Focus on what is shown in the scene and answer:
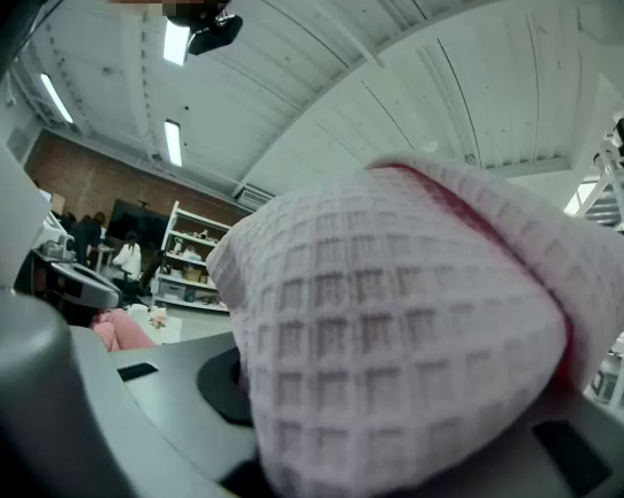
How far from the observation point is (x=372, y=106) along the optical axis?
1445 millimetres

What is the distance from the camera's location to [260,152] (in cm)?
269.1

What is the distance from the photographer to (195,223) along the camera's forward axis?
3.865 meters

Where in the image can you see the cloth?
(423, 339)

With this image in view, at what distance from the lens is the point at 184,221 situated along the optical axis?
12.204 ft

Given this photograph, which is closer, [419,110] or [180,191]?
[419,110]

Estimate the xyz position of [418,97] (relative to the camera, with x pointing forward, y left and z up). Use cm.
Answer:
(117.1, -100.8, 150.0)

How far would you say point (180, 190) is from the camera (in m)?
3.746

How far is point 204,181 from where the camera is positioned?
3.964m

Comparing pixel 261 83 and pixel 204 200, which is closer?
pixel 261 83

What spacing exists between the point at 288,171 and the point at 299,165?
1.093 feet

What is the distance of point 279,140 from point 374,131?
1.263 m

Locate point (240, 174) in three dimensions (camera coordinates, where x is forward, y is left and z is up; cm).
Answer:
(353.1, 159.0, 158.8)

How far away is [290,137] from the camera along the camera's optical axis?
2.171 m

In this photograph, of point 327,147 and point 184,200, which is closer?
point 327,147

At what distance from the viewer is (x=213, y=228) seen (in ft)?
13.653

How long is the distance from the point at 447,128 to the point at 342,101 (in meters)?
1.240

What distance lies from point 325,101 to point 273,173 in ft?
6.291
